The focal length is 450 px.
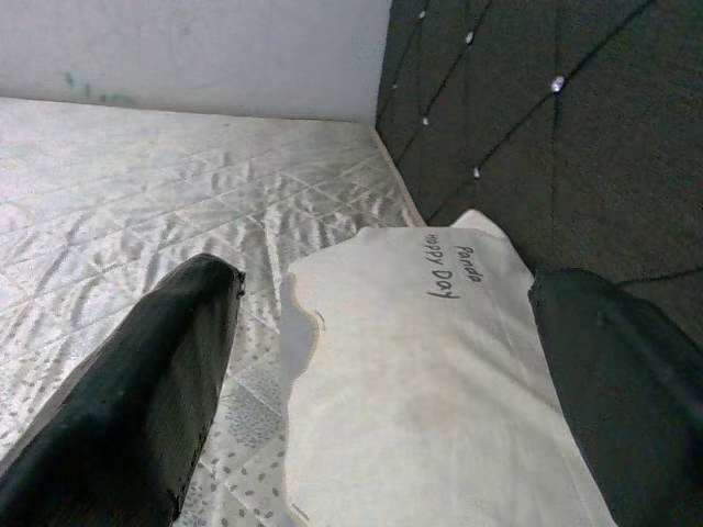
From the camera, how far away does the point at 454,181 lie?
78.0cm

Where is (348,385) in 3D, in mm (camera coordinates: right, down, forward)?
(-2, 108, 384)

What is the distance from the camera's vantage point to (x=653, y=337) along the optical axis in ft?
0.231

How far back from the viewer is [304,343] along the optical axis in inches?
18.74

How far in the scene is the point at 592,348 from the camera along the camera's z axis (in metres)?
0.081

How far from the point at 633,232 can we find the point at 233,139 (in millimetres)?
948

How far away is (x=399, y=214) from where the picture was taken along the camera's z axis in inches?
36.70

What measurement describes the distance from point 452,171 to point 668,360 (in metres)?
0.755

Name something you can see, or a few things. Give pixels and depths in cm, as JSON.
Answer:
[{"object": "dark tufted headboard", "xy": [527, 121], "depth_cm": 57.4}, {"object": "white pillow", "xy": [427, 373], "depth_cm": 38.3}, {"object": "quilted pale mattress", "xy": [143, 186], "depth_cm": 90.2}]

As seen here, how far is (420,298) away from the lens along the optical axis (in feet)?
1.539

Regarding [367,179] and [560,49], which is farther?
[367,179]

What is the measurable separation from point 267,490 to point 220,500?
1.84 inches

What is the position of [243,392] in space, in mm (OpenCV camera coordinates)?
(-132, 163, 552)

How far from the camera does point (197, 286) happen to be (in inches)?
3.14

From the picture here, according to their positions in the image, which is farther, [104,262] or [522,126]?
[104,262]

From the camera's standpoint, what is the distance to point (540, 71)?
0.551m

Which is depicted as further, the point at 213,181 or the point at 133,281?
the point at 213,181
